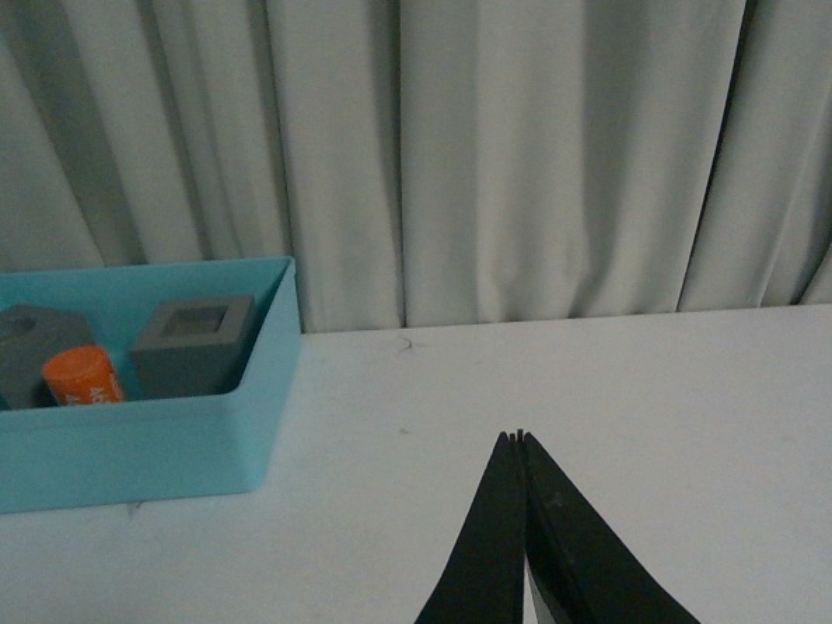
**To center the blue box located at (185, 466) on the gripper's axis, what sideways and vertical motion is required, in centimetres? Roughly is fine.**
left: 21 and down: 23

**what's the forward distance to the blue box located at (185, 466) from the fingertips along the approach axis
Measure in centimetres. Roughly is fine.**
23

